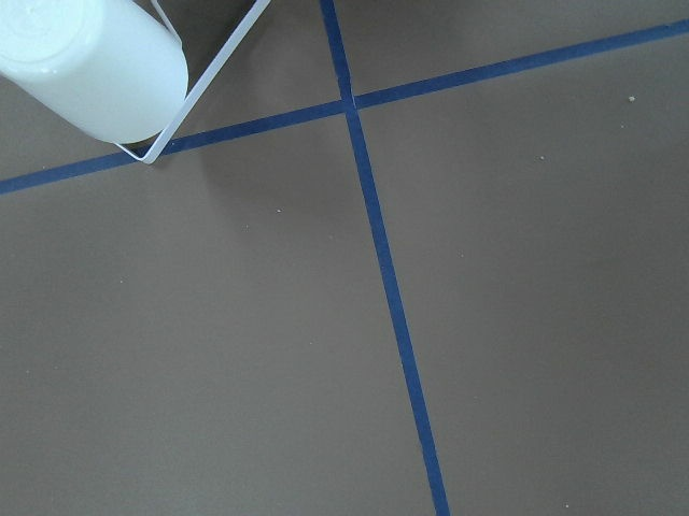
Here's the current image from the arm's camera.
Question: What's the distance between pixel (186,253) and pixel (493,224)?
[A] 22 cm [B] 106 cm [C] 10 cm [D] 49 cm
Answer: A

Question: If you stretched a string from pixel (460,489) straight to pixel (343,393), how long would it be?
[A] 11 cm [B] 6 cm [C] 19 cm
Answer: A

Question: Measure the straight-line distance from pixel (76,203) to pixel (388,98).
[A] 36 cm [B] 53 cm [C] 24 cm
Answer: C

